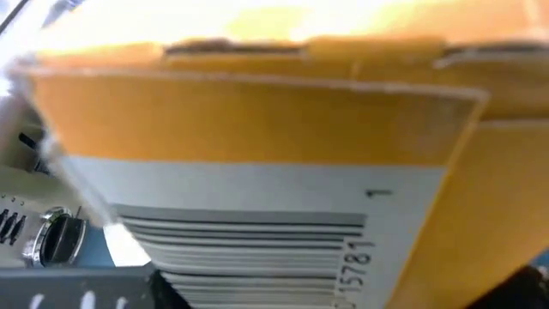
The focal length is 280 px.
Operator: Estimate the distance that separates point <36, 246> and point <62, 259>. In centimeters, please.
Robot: 3.4 cm
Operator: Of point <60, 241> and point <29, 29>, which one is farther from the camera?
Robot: point <60, 241>
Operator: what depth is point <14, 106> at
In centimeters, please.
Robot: 18.3 cm
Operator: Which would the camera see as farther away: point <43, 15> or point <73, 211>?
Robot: point <73, 211>
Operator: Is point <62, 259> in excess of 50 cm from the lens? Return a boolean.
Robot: false
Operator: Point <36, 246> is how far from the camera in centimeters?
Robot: 21.7 cm
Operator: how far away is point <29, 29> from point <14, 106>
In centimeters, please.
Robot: 6.1 cm
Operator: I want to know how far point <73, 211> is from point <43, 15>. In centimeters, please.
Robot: 16.3 cm
